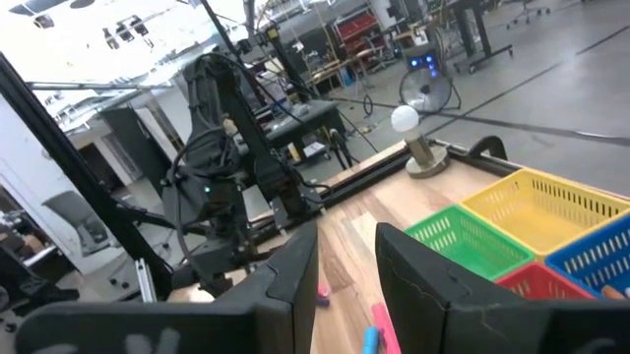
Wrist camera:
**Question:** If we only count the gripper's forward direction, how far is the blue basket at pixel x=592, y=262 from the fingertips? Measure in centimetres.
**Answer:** 17.3 centimetres more.

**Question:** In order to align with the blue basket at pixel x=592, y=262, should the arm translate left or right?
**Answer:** It's right for the blue basket at pixel x=592, y=262.

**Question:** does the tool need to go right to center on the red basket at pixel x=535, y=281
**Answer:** yep

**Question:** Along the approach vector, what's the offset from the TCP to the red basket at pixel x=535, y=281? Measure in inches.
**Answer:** Approximately 6.5 inches.

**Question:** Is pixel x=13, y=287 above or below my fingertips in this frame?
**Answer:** Pixel x=13, y=287 appears below the fingertips in the frame.

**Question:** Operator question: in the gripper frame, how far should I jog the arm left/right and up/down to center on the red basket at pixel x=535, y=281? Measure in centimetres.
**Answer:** Go 20.8 centimetres right and 15.2 centimetres down.

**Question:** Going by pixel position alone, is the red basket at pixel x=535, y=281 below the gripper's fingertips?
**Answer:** Yep.

